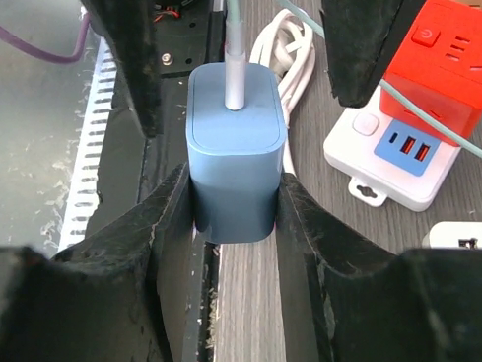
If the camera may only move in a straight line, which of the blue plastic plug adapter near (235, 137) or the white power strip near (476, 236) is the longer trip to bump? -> the white power strip
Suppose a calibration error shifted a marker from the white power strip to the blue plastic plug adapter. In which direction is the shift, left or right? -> left
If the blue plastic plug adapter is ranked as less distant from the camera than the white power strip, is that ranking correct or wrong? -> correct
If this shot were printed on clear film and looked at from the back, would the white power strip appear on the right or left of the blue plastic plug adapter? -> left
